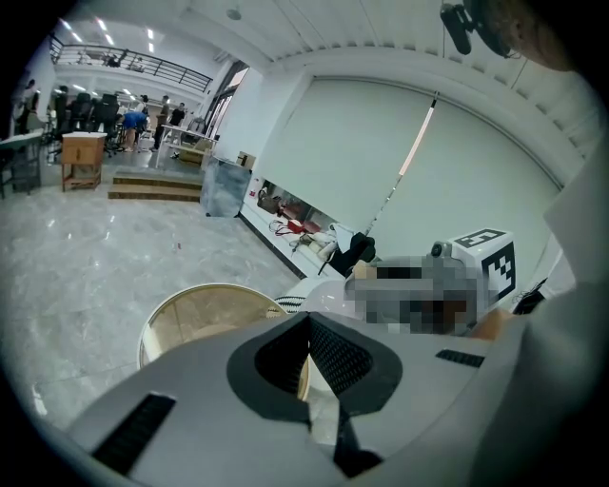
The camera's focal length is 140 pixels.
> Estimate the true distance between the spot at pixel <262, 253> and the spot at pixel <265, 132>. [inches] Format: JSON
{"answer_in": 68.8}
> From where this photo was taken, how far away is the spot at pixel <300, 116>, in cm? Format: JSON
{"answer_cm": 163.8}
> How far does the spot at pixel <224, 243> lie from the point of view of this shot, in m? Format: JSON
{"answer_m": 1.484}
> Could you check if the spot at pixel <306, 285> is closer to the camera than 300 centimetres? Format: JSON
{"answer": true}
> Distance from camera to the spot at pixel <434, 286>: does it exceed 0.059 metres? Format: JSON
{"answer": true}
